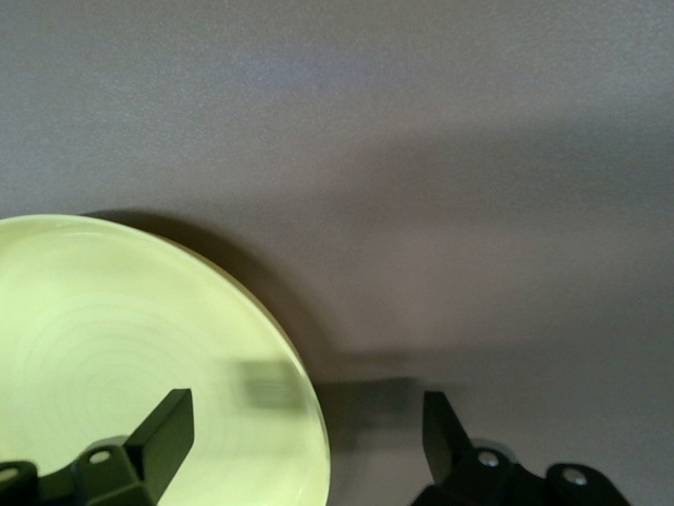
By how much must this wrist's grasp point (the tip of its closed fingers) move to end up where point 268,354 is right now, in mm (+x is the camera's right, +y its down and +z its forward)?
(-17, -21, -7)

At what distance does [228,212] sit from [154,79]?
0.052 meters

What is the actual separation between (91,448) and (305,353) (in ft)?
0.250

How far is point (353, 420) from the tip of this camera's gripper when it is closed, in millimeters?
19

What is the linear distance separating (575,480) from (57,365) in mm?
194

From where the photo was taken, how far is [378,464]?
0.172 metres

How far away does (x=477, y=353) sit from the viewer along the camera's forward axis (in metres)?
0.152

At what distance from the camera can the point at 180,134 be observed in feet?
0.472

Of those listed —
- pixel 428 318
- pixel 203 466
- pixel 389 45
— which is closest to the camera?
pixel 389 45

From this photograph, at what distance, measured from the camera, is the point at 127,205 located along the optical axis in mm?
154

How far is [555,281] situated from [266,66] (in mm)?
122

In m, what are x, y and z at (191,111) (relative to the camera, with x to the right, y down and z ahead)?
(-0.052, -0.050, 0.141)

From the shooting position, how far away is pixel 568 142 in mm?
129

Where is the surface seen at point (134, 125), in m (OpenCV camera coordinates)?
(-0.074, -0.046, 0.145)

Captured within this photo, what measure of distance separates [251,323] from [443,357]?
0.243ft

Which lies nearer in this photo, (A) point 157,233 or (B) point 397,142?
(B) point 397,142

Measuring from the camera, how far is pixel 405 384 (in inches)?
6.27

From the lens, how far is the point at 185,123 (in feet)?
0.468

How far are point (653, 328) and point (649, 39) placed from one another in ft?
0.307

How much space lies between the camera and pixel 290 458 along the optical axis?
169mm

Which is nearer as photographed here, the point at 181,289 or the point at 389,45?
the point at 389,45

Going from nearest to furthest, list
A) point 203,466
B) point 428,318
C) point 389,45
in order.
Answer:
point 389,45, point 428,318, point 203,466

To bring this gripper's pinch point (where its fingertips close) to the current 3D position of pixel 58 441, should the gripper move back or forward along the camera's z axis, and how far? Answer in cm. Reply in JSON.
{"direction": "forward", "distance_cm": 2.2}

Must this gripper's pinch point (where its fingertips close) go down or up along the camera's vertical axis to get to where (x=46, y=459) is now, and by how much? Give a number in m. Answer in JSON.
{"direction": "down", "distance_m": 0.036}

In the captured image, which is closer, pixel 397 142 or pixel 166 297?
pixel 397 142

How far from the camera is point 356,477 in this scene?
0.575ft

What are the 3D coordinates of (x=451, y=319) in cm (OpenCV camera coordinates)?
(4.1, 2.4, 15.0)
